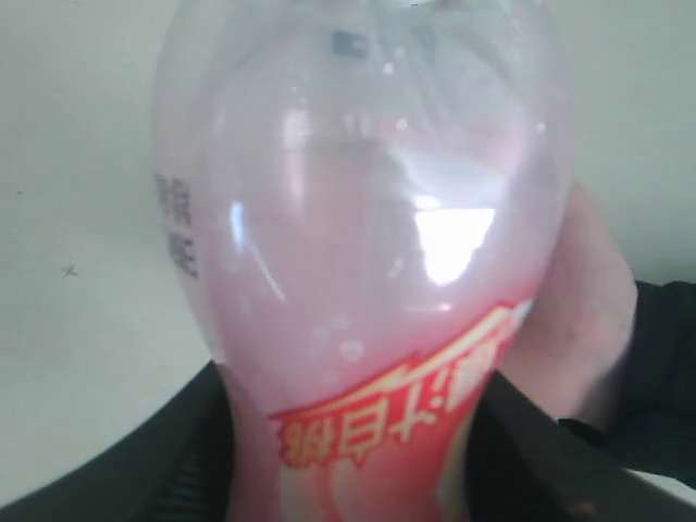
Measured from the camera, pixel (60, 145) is 0.328 m away.
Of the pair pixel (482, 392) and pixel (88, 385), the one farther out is pixel (88, 385).
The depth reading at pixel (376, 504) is 0.085 m.
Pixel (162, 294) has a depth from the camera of 0.326 m.
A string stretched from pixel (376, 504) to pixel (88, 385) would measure 0.295 m.
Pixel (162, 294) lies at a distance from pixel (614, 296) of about 0.245 m.
